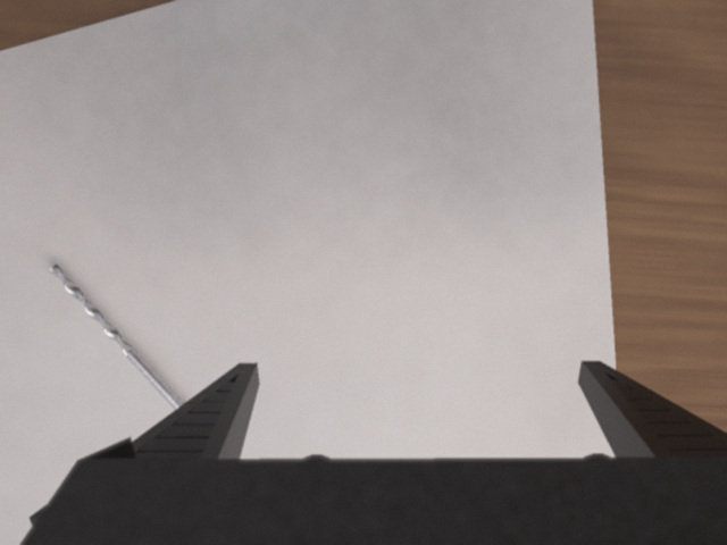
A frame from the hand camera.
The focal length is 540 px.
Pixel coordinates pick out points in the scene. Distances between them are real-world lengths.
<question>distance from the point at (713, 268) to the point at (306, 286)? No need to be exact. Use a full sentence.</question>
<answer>The actual distance between the point at (713, 268) and the point at (306, 286) is close to 11 cm.</answer>
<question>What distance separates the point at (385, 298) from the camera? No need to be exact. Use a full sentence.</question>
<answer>The camera sees the point at (385, 298) at a depth of 15 cm.</answer>
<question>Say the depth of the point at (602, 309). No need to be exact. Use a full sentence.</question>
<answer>Measured from the camera, the point at (602, 309) is 15 cm away.</answer>
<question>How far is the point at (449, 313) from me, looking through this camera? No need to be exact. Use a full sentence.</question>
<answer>In camera coordinates, the point at (449, 313) has a depth of 15 cm.</answer>
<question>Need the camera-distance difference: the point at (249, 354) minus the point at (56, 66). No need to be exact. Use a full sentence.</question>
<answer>Measured from the camera, the point at (249, 354) sits behind the point at (56, 66) by 3 cm.</answer>
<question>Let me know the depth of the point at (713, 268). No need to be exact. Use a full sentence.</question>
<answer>From the viewpoint of this photo, the point at (713, 268) is 15 cm away.</answer>
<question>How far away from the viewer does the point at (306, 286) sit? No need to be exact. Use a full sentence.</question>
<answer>The camera is separated from the point at (306, 286) by 15 cm.</answer>
